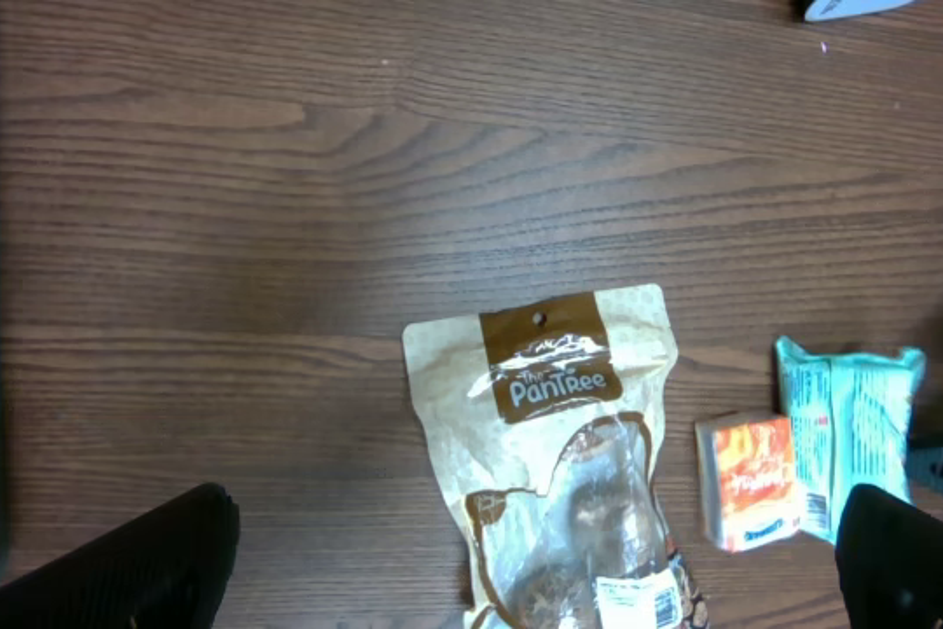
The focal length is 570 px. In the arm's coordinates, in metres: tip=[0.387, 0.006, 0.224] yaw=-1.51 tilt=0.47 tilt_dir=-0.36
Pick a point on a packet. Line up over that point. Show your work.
Packet: at (753, 498)
Going straight down, the gripper lands at: (445, 365)
Offset right in the image ~ 0.179 m
Offset up in the image ~ -0.080 m
Image right, in the arm's axes = (cos(yaw), sin(yaw)) = (cos(-1.51), sin(-1.51)) = (0.061, -0.998)
Image up, in the arm's axes = (-sin(yaw), cos(yaw)) = (0.998, 0.061)
Move = offset right * image right + offset up * image up = 0.179 * (0.061, -0.998) + (-0.080) * (0.998, 0.061) = (-0.069, -0.184) m
New position = tip + move = (0.387, 0.006) + (-0.069, -0.184) = (0.318, -0.178) m
Distance to move = sqrt((-0.069)**2 + (-0.184)**2) = 0.197 m
Lined up already (within 0.02 m)? 0.197 >= 0.02, so no
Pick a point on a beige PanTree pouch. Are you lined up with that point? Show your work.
Beige PanTree pouch: at (535, 376)
Going straight down, the gripper lands at: (445, 365)
Offset right in the image ~ 0.047 m
Offset up in the image ~ -0.006 m
Image right, in the arm's axes = (cos(yaw), sin(yaw)) = (cos(-1.51), sin(-1.51)) = (0.061, -0.998)
Image up, in the arm's axes = (-sin(yaw), cos(yaw)) = (0.998, 0.061)
Move = offset right * image right + offset up * image up = 0.047 * (0.061, -0.998) + (-0.006) * (0.998, 0.061) = (-0.003, -0.047) m
New position = tip + move = (0.387, 0.006) + (-0.003, -0.047) = (0.384, -0.041) m
Distance to move = sqrt((-0.003)**2 + (-0.047)**2) = 0.047 m
Lined up (within 0.02 m)? 0.047 >= 0.02, so no
